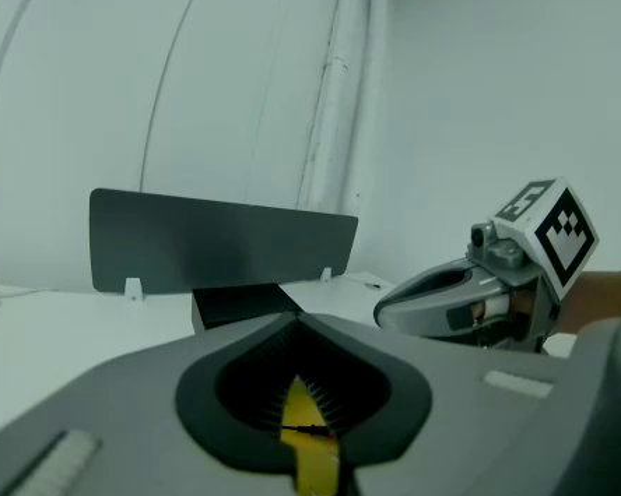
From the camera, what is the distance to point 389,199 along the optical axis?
0.963 m

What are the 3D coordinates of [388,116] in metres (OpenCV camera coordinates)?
(0.416, -0.662, 0.927)

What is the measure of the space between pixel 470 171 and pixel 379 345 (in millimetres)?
920

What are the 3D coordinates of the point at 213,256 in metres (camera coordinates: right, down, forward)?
(-0.239, 0.026, 0.496)

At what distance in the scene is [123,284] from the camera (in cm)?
38.1

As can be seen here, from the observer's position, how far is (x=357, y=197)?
0.805 m

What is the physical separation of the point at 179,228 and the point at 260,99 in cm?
45.4

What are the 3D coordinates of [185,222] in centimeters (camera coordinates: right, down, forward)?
(-27.8, -4.9, 42.3)

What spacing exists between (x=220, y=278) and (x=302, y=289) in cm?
27.1

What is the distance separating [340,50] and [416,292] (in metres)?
0.807

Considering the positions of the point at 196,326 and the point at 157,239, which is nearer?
the point at 196,326

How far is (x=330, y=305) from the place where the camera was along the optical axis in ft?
2.107

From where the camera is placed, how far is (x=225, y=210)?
47.1 cm

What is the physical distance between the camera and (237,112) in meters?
0.507

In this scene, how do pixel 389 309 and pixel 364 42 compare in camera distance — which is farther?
pixel 364 42

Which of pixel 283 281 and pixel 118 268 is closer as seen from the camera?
pixel 118 268

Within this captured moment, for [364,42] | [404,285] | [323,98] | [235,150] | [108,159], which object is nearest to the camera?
[404,285]

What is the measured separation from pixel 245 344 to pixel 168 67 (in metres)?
0.652

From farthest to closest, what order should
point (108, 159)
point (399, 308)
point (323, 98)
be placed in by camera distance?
point (323, 98), point (108, 159), point (399, 308)

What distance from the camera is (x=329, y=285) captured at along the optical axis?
0.768 metres

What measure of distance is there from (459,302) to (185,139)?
629 mm

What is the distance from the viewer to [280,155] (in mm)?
649

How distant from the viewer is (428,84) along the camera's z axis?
0.745 m
